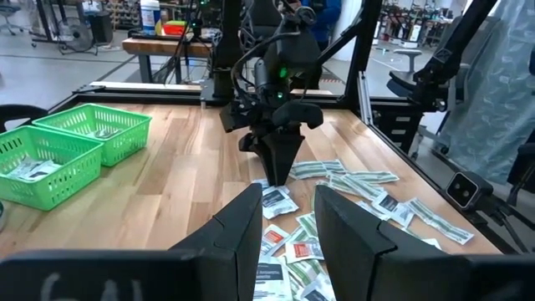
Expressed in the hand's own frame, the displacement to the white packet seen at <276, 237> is 0.002m to the left, 0.163m down and 0.193m forward.
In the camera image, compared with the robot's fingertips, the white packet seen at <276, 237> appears lower.
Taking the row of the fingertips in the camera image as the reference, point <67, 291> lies below it.
